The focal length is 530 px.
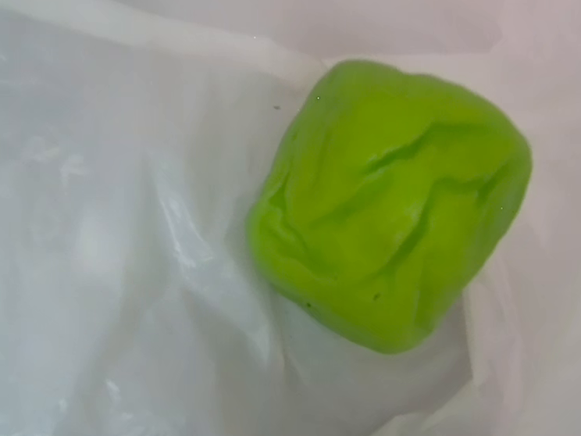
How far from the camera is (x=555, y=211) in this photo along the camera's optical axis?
0.24 m

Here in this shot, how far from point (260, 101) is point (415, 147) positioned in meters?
0.07

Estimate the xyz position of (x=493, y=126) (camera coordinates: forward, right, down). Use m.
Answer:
(0.147, 0.055, -0.024)

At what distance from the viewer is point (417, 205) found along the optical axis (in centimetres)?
13.6

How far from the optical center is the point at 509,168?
0.485ft

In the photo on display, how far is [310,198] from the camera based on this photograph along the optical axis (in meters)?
0.14

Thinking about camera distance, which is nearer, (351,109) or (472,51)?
(351,109)

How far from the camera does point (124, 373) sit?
0.497ft

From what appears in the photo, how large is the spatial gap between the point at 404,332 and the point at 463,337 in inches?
2.65

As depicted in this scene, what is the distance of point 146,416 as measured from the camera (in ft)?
0.50

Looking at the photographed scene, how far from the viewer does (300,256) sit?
0.14 m

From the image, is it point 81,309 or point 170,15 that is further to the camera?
point 170,15

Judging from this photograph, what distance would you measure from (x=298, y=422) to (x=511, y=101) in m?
0.17

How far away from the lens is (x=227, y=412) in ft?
0.53

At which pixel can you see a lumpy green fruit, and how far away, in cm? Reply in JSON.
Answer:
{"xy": [390, 201], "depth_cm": 13.5}

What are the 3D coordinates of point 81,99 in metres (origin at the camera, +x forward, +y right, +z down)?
(0.165, -0.067, -0.036)

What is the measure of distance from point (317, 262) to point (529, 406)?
0.12 m

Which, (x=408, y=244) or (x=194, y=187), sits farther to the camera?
(x=194, y=187)
